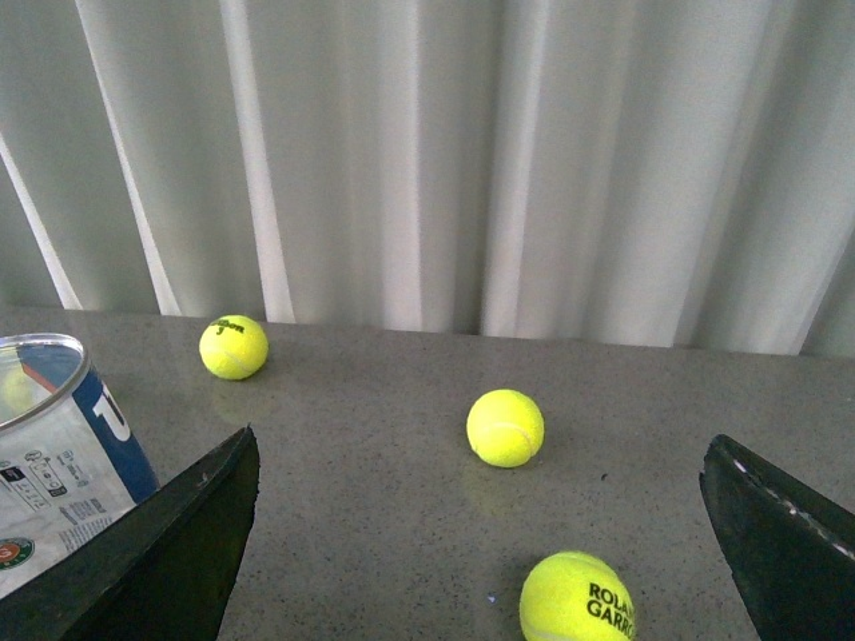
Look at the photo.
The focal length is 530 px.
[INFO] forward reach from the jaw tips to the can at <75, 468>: 11.8 cm
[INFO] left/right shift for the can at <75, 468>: 18.6 cm to the left
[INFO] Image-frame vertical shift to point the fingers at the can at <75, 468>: down
